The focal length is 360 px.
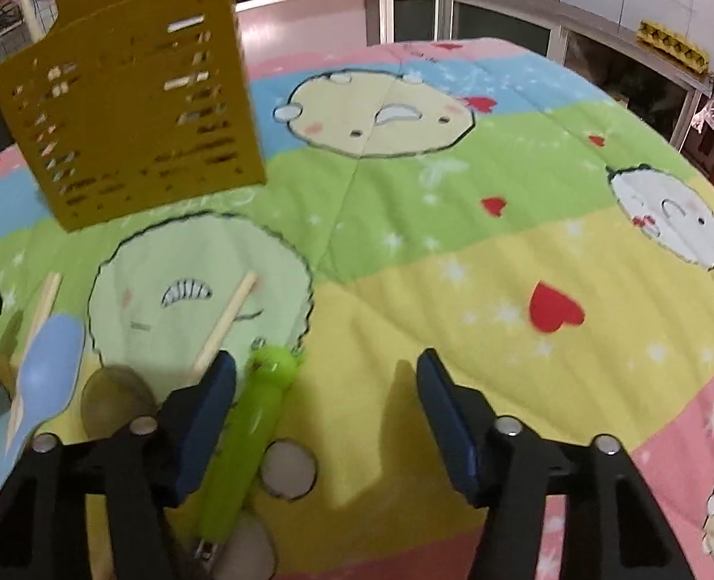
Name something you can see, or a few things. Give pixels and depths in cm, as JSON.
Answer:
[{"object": "green-handled utensil", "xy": [246, 450], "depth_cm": 11.2}, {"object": "brownish spoon", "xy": [117, 396], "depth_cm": 12.0}, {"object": "quilt", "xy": [441, 256], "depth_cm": 16.4}, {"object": "blue spoon", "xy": [48, 373], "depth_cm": 12.1}]

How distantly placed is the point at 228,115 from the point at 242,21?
97.9 centimetres

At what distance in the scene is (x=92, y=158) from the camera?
161 millimetres

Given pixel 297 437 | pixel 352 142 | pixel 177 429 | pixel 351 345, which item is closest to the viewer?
pixel 177 429

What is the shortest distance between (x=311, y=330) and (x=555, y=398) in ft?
0.340

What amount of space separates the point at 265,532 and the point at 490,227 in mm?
165

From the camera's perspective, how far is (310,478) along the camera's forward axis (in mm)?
112

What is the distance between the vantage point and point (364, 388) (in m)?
0.132

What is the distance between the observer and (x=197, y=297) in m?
0.155

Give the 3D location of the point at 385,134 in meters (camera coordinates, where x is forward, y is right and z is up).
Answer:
(0.226, 0.021, 0.103)

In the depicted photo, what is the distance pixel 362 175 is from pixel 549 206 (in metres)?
0.110

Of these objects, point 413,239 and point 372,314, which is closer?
point 372,314

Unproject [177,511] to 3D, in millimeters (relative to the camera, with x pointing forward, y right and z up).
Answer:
(101, -62, -82)

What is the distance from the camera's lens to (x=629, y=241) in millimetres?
160

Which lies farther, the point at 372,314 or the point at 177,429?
the point at 372,314

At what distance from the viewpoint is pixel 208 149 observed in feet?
0.603

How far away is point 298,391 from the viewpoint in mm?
132

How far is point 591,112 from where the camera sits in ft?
0.783
